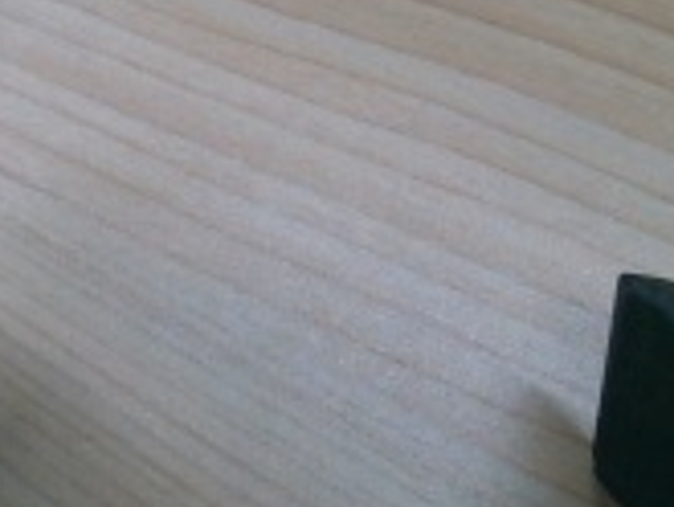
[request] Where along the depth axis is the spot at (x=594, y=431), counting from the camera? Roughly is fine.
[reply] In this image, the depth of the spot at (x=594, y=431) is roughly 4 inches.
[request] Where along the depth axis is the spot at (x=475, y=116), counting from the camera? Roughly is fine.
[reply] In this image, the depth of the spot at (x=475, y=116) is roughly 5 inches.
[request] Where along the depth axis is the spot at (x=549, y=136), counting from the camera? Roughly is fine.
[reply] In this image, the depth of the spot at (x=549, y=136) is roughly 5 inches.
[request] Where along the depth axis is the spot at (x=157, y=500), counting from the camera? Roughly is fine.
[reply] In this image, the depth of the spot at (x=157, y=500) is roughly 4 inches.
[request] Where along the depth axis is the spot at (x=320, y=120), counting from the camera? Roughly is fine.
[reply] In this image, the depth of the spot at (x=320, y=120) is roughly 5 inches.
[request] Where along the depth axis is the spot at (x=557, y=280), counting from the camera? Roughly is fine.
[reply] In this image, the depth of the spot at (x=557, y=280) is roughly 5 inches.
